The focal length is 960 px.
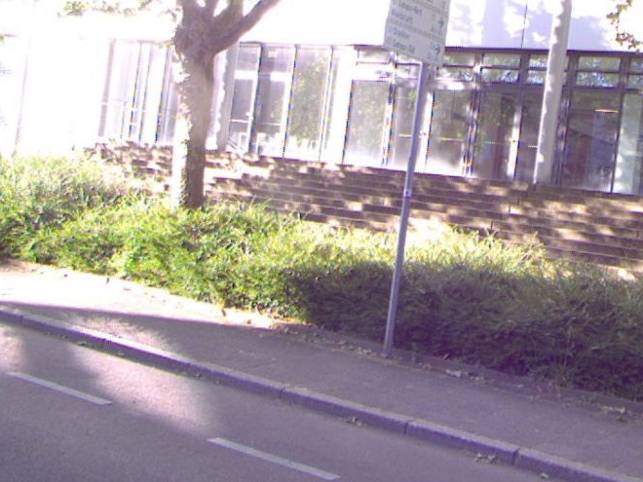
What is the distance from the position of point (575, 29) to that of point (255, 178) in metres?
8.12

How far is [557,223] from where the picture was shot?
16334 millimetres

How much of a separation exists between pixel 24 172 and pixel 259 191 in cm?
751

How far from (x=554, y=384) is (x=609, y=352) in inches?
22.0

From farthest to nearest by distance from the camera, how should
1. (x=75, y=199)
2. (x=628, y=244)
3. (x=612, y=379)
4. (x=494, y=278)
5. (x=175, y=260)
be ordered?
(x=628, y=244)
(x=75, y=199)
(x=175, y=260)
(x=494, y=278)
(x=612, y=379)

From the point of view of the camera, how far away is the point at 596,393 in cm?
828

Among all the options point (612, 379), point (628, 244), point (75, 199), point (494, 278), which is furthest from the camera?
point (628, 244)

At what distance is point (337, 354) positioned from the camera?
364 inches

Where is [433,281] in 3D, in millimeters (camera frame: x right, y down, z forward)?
(1154, 400, 9809)

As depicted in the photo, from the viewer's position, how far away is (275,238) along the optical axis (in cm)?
1089

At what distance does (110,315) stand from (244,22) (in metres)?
4.03

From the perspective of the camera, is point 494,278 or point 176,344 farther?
point 494,278

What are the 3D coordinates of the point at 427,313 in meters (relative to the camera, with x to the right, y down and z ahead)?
(1.04, 0.67, 9.35)

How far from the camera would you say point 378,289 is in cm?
998

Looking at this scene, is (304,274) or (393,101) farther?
(393,101)

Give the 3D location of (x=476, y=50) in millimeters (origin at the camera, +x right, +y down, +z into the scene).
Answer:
(3873, -4568, 23512)

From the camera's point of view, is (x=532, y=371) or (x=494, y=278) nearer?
(x=532, y=371)

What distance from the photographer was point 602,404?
26.8 ft

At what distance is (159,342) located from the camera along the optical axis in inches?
356

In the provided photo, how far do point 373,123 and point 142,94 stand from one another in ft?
32.1

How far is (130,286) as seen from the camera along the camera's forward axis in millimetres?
11600

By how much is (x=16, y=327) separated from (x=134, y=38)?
22162 mm

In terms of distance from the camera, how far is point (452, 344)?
9180 millimetres
